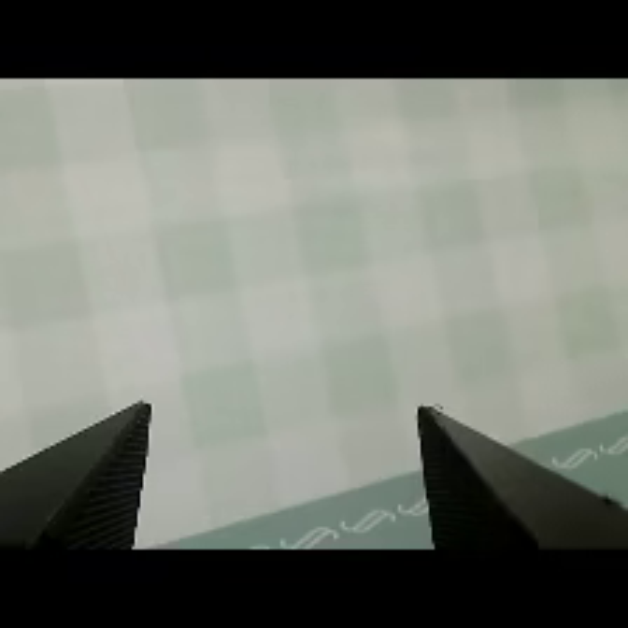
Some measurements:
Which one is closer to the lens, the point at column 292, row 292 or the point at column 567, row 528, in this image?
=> the point at column 567, row 528
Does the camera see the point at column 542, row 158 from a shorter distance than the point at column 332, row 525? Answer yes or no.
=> no
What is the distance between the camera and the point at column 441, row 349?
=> 39.3 centimeters
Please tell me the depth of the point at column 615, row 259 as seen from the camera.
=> 43.1 centimeters
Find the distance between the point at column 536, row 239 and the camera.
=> 41.7 centimeters
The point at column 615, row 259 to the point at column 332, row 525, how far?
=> 24.8 centimeters
